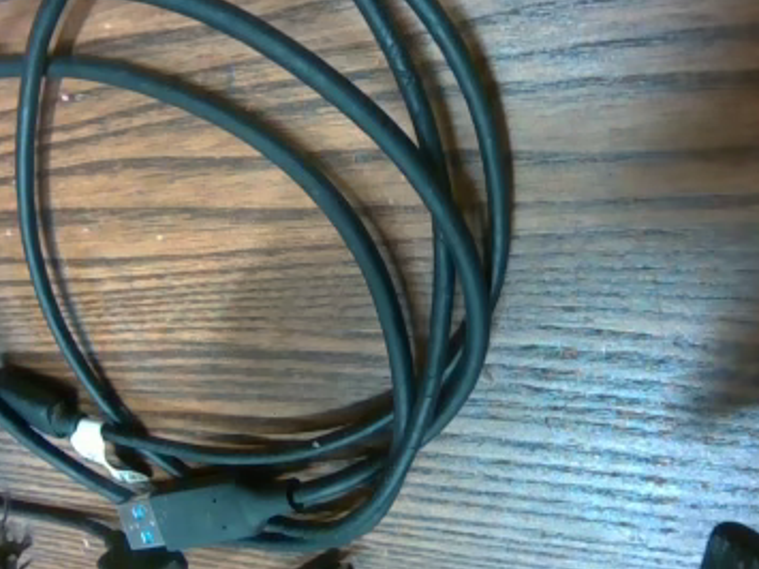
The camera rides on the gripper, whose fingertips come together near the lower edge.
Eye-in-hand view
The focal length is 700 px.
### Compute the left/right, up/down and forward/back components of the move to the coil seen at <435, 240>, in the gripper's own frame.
right: 11 millimeters, up: 33 millimeters and forward: 35 millimeters

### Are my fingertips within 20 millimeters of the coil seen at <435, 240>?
nope

